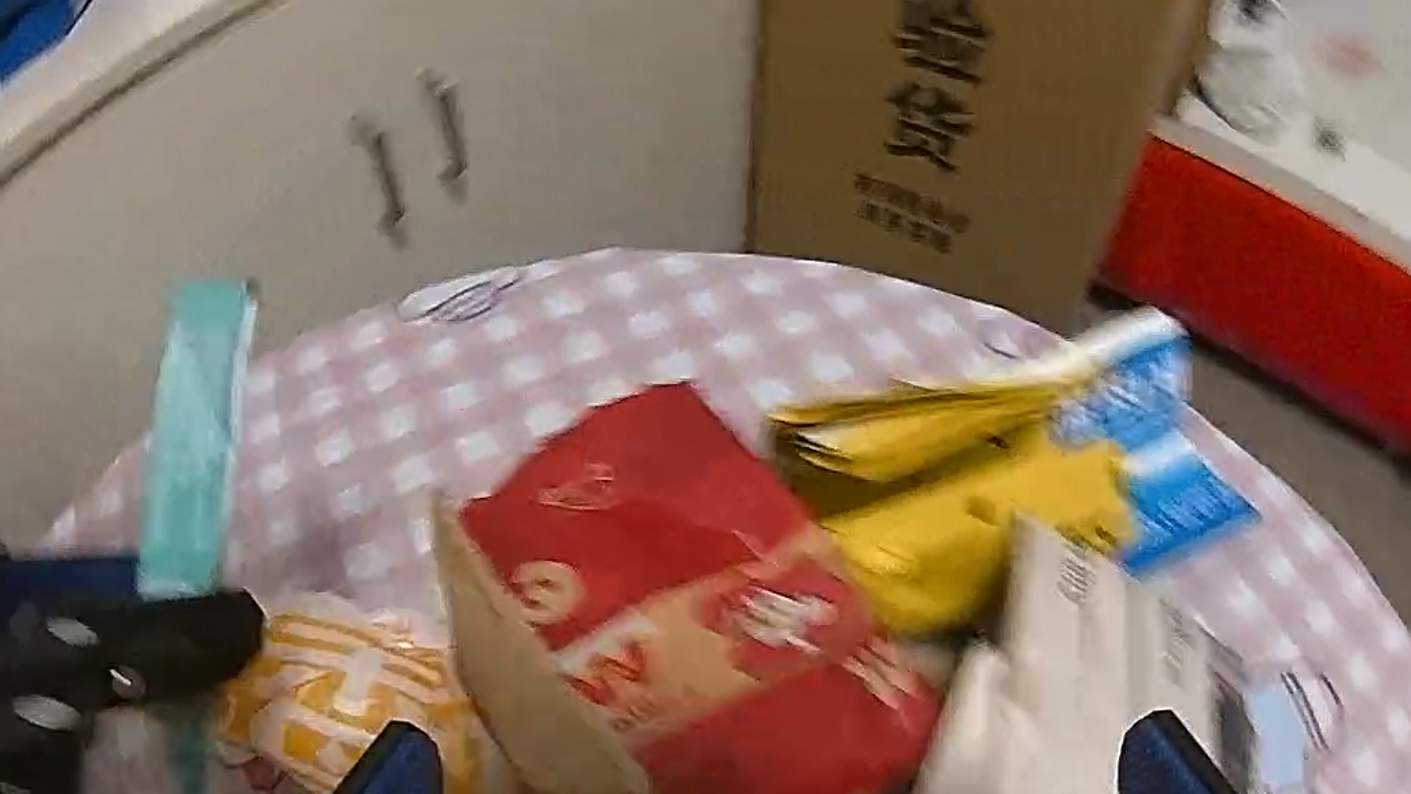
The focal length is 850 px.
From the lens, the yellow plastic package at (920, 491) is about 20.3cm away.
